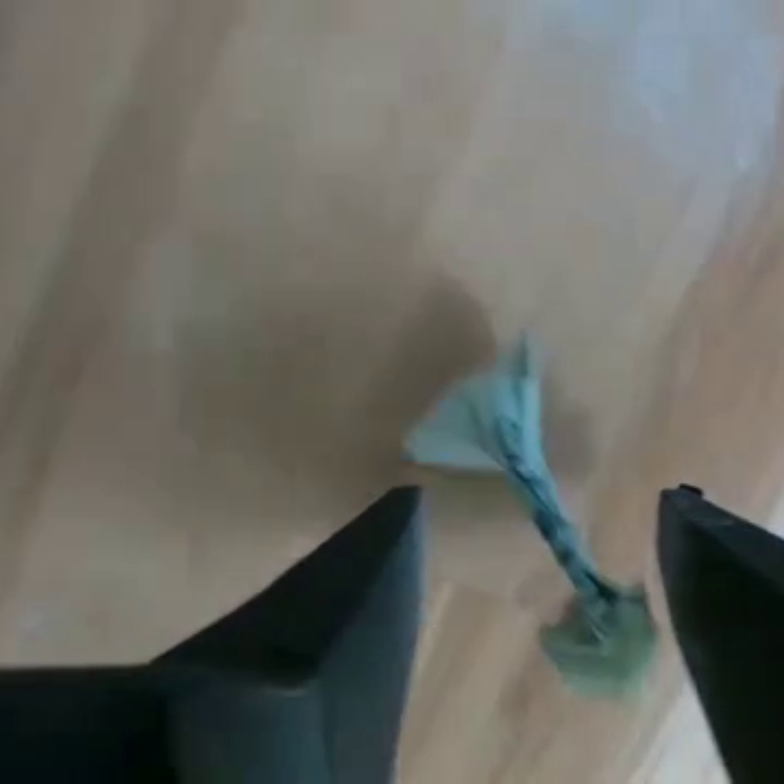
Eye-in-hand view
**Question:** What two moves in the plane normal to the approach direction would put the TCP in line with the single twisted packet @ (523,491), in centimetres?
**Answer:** left by 0.3 cm, then up by 0.0 cm

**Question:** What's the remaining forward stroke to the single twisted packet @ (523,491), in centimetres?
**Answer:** 0.7 cm

